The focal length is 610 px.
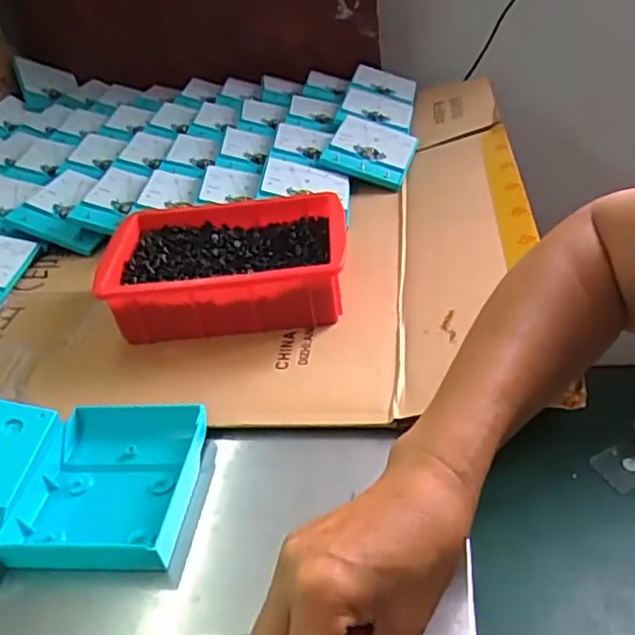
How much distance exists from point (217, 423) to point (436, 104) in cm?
63.8

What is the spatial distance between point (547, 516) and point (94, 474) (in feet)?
3.354

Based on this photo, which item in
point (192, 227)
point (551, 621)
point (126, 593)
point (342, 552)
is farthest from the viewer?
point (551, 621)

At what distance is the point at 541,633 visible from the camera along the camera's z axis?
99.5 cm

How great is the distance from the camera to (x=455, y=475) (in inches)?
11.03

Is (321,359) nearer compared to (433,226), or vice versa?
(321,359)

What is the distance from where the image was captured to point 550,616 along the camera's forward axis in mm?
1019

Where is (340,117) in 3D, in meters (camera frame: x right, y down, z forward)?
(0.029, -0.253, 0.786)

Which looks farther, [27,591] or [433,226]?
[433,226]

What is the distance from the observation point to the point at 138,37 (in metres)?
0.992

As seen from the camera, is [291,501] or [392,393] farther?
[392,393]

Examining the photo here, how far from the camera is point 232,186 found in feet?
2.218

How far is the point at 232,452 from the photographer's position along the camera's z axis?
0.429 meters

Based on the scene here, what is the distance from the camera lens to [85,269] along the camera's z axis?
0.621 metres

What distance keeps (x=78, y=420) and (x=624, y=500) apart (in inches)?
44.96

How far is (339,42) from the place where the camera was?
3.050 ft

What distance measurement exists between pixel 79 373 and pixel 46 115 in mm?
547

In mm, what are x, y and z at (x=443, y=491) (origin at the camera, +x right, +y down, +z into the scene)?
(58, 80, 277)

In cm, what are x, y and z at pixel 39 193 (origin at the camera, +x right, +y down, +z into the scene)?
(-30.3, -13.6, 69.4)

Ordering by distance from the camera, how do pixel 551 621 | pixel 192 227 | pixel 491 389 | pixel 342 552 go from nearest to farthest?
pixel 342 552, pixel 491 389, pixel 192 227, pixel 551 621

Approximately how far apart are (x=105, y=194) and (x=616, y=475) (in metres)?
1.127

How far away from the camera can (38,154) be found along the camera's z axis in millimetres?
813

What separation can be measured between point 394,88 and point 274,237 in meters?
0.461
